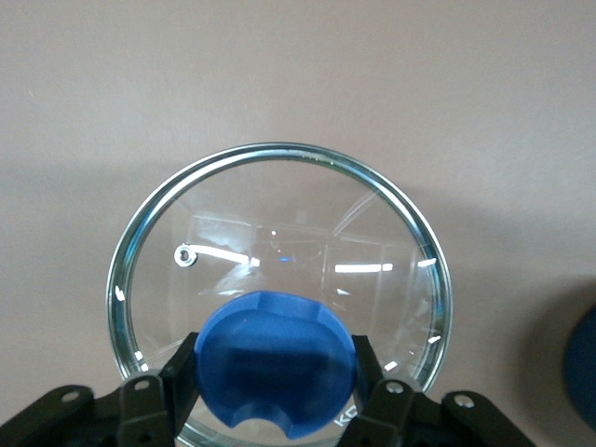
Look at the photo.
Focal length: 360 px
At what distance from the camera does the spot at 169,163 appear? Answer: Roughly 33.5 cm.
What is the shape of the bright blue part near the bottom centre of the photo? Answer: It is roughly round, with a notch in its lower edge.
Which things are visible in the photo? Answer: Clear lid with blue knob, black gripper fingers, dark blue object
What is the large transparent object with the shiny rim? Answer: A clear lid
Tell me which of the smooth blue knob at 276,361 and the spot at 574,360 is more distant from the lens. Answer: The spot at 574,360.
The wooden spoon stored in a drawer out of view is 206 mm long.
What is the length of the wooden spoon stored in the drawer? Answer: The wooden spoon is 206 mm long.
